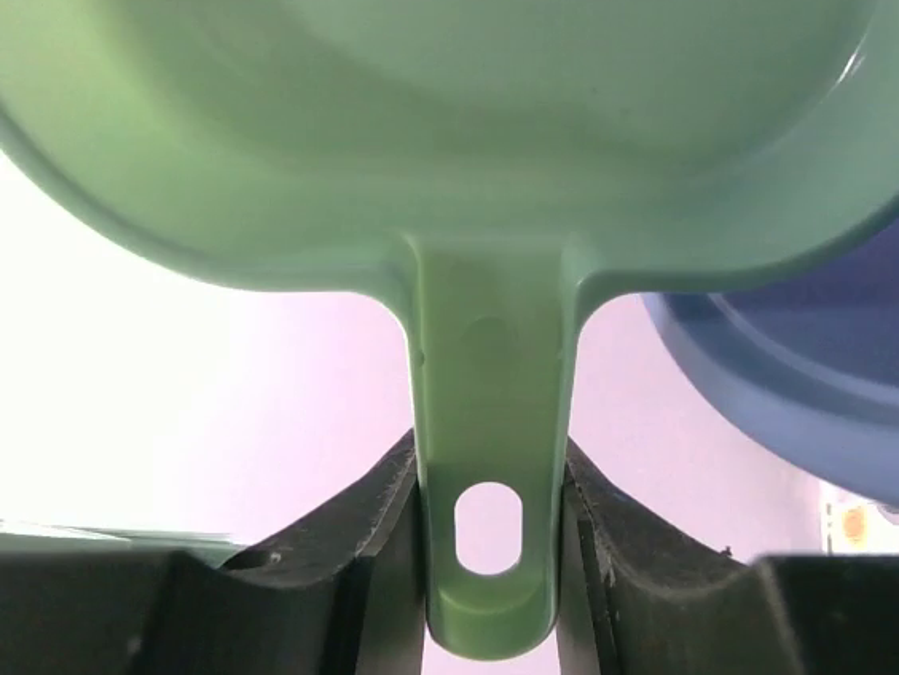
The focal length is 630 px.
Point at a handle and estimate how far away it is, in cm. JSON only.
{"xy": [494, 342], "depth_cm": 9.9}
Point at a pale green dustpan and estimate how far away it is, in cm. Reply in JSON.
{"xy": [494, 155], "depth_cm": 10.8}
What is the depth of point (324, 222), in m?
0.099
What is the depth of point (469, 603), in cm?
11.4
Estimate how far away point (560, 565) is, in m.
0.109
